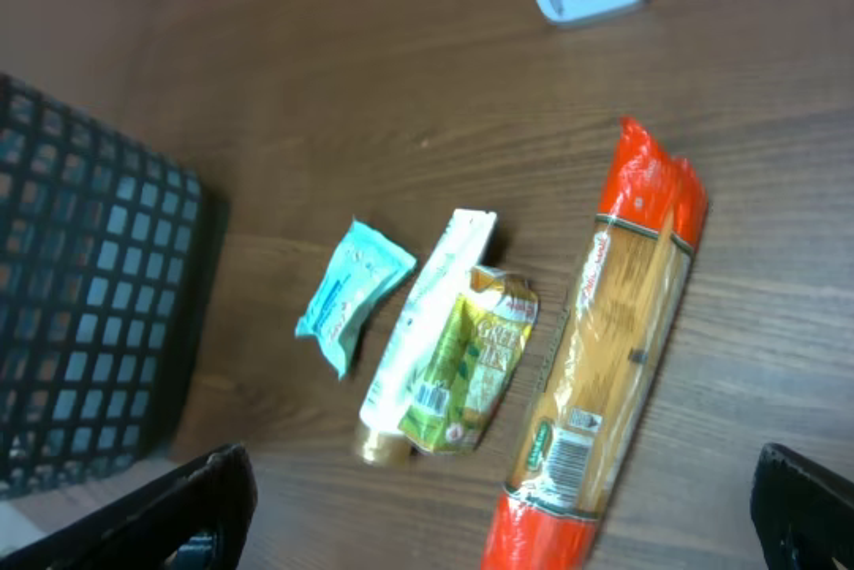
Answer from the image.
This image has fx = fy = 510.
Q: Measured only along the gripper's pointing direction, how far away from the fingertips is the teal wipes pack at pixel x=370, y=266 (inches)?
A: 13.7 inches
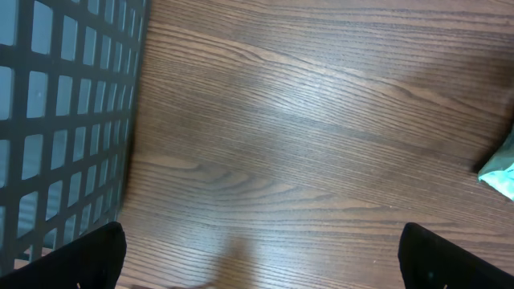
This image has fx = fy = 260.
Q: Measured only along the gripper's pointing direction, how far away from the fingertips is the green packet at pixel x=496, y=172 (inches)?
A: 8.4 inches
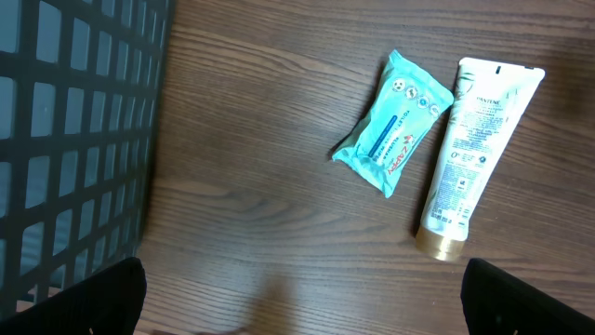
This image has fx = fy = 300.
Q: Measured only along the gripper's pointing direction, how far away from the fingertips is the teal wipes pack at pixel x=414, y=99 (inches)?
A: 9.2 inches
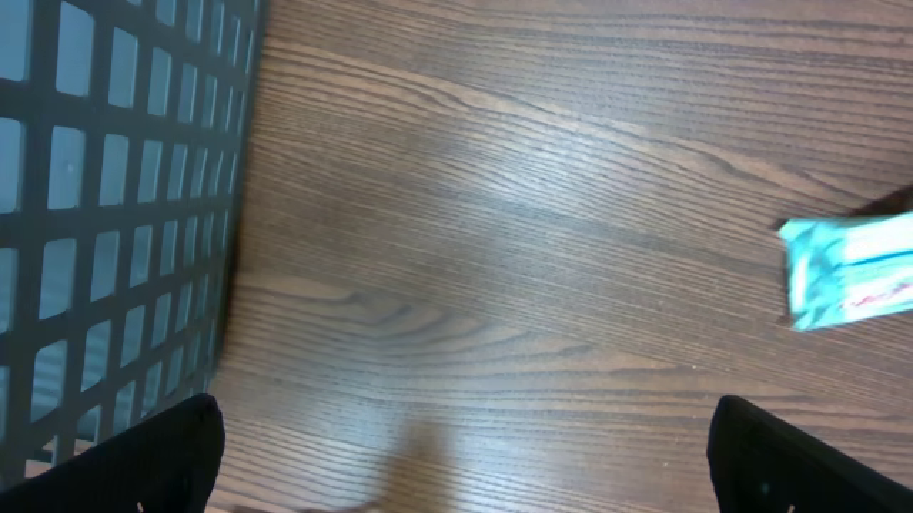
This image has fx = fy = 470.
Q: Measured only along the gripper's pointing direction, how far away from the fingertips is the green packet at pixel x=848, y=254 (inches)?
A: 9.4 inches
